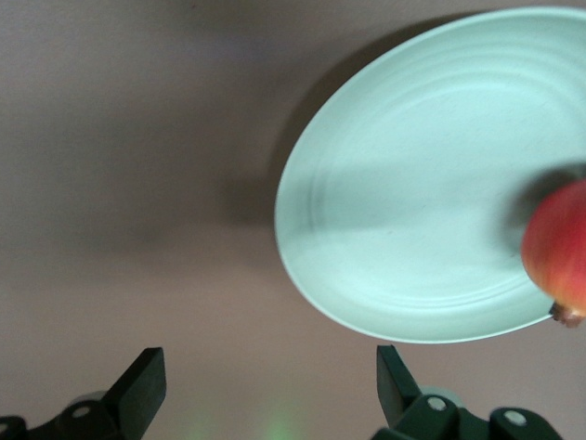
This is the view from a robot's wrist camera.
The surface at (511, 163) vs the surface at (118, 304): is the first one farther from the camera?
no
The surface at (45, 24) vs the surface at (169, 229): is the first one farther from the camera?
no
The red fruit at (564, 249) vs the surface at (350, 282): is the first one farther from the camera?
no
Give me the depth of the plate at (413, 202). Use cm. Answer in a sentence.
The plate at (413, 202) sits 22.6 cm from the camera.
What is the distance between the red fruit at (564, 249) and the plate at (413, 202), measured point to point in cm? Answer in a sentence.
From the red fruit at (564, 249) to the plate at (413, 202) it is 8.4 cm.
